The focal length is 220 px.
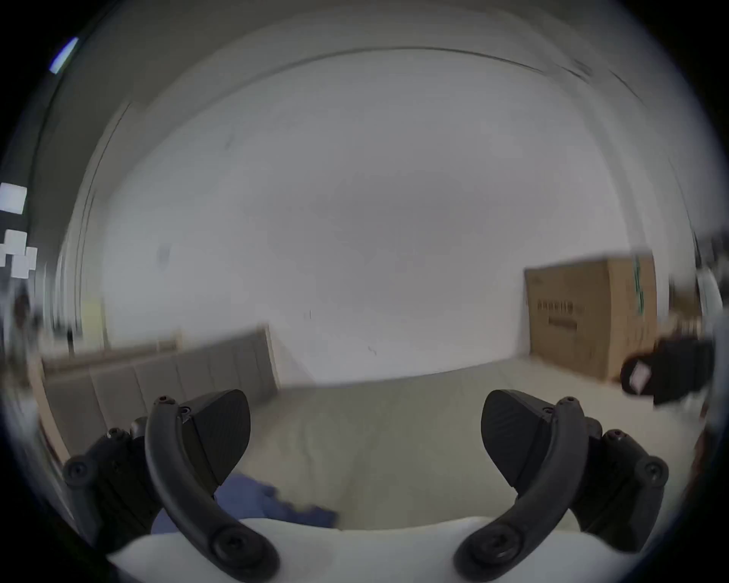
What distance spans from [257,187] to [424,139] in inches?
43.81

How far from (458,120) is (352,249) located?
1157 mm

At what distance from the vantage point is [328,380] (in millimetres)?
1125

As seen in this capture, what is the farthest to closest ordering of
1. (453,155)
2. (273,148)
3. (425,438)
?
(273,148) → (453,155) → (425,438)

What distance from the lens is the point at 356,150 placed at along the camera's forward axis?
1.131 meters

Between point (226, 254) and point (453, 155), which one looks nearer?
point (453, 155)

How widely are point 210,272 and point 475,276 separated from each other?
1.651 m

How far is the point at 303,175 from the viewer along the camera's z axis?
116.9 cm

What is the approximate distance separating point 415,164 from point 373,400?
126.1 cm

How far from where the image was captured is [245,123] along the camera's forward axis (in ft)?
4.107

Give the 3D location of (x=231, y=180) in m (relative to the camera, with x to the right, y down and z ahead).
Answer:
(-0.969, -0.815, 1.239)

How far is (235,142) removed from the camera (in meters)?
1.254

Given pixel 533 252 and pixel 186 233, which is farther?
pixel 186 233

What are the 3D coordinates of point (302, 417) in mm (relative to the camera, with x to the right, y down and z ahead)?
(-256, 514, 769)

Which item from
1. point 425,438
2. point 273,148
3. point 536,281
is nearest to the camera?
point 425,438

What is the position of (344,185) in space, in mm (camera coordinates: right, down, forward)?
(-114, -616, 1137)

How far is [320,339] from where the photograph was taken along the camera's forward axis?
1138mm

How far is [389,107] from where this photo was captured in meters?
1.114

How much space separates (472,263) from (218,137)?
223.2 cm

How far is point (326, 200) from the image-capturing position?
3.767ft

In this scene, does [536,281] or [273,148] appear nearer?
[536,281]

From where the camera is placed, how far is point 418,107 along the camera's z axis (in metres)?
1.089

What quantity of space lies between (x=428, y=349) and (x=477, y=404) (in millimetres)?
439
